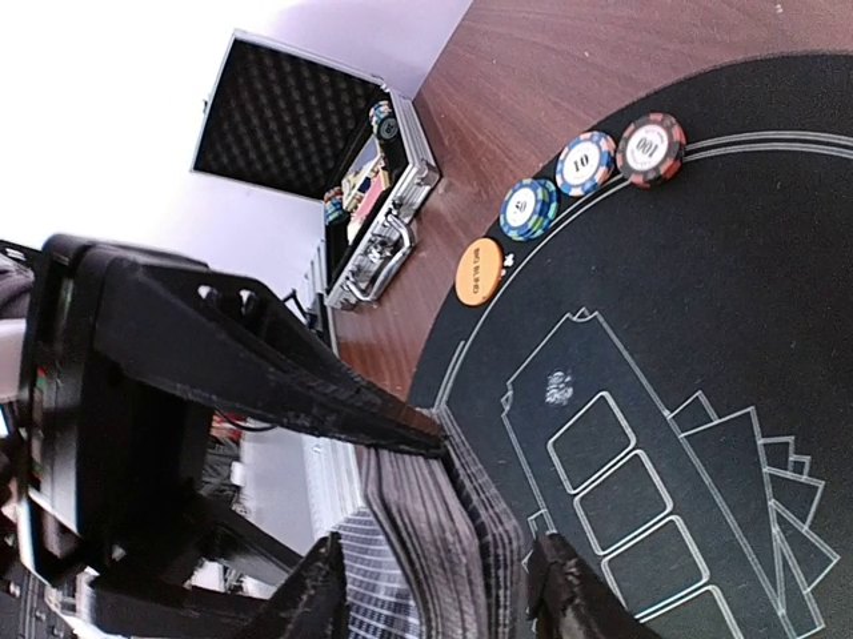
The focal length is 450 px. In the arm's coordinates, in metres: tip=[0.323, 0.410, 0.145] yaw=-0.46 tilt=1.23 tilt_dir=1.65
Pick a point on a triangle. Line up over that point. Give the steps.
Triangle: at (727, 446)
Going straight down, the gripper lands at: (687, 528)
Offset right in the picture ≈ 0.024 m
Offset up in the picture ≈ 0.030 m
Picture right, in the arm's axes = (cos(yaw), sin(yaw)) = (cos(-0.46), sin(-0.46)) = (0.896, -0.444)
Picture up, in the arm's axes = (-sin(yaw), cos(yaw)) = (0.444, 0.896)
Move = offset right × picture right + offset up × picture up = 0.024 × (0.896, -0.444) + 0.030 × (0.444, 0.896) = (0.035, 0.016) m
New position = tip + move = (0.323, 0.410) + (0.035, 0.016) = (0.358, 0.426) m
Length of the move = √(0.035² + 0.016²) = 0.038 m
Lined up to begin with (within 0.02 m)? 0.038 ≥ 0.02, so no
